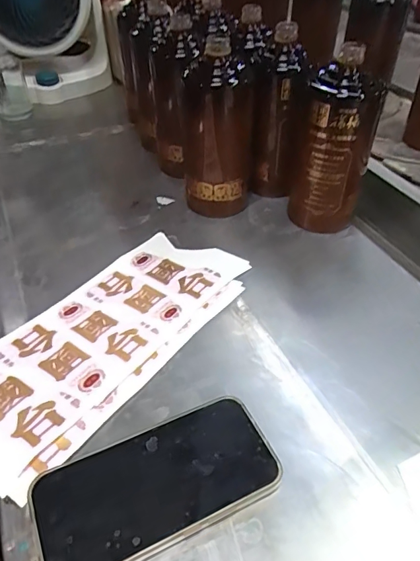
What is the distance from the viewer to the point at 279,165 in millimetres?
552

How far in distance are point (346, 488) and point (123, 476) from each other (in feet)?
0.501

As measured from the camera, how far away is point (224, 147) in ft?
1.668

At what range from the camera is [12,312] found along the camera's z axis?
0.418 metres

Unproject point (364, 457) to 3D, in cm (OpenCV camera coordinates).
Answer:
(11.2, 12.8, 31.9)

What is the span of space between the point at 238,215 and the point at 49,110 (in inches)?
17.75

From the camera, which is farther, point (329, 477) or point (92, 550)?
point (329, 477)

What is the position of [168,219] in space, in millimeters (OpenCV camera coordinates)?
(-51, -76, 547)

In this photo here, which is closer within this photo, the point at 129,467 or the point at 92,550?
the point at 92,550

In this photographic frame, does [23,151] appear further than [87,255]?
Yes

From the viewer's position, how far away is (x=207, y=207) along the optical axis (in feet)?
1.774

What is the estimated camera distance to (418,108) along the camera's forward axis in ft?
1.962

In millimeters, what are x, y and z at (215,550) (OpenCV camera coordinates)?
(3, 167, 274)

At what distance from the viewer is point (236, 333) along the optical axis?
407 mm

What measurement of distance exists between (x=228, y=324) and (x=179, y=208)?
0.207 metres

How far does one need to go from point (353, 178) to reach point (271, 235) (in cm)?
11.0

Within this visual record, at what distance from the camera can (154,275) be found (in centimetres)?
46.1

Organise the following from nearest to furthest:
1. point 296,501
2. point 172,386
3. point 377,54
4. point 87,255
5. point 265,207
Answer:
point 296,501 → point 172,386 → point 87,255 → point 265,207 → point 377,54

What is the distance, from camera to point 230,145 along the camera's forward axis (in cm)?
50.9

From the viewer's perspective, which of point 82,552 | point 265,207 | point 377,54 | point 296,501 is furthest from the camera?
point 377,54

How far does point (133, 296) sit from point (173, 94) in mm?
275

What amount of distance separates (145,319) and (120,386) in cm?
7.3

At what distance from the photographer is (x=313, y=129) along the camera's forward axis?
0.457 m
